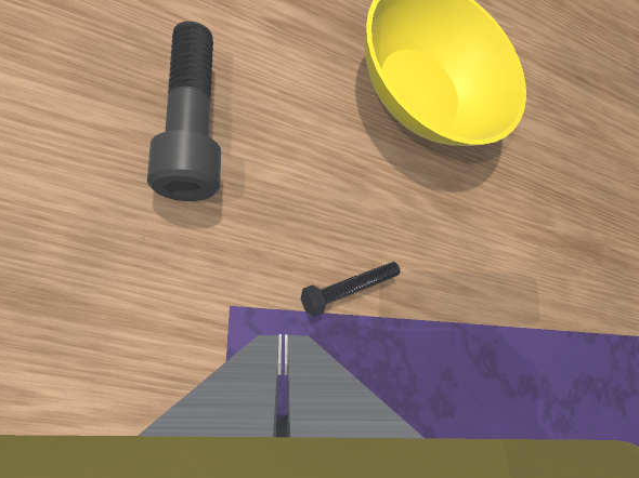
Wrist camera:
fingertips—the bolt at (187,122) distance? ~4.2 inches
Tell me how to nudge the arm so it's aiming right at the bowl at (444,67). 4.2 inches to the right, then 4.3 inches up
How far is the bolt at (344,288) from where the fingertips are? ~3.0 inches
How far in the gripper's pointing direction does the bowl lie beyond the fingertips? ~6.9 inches
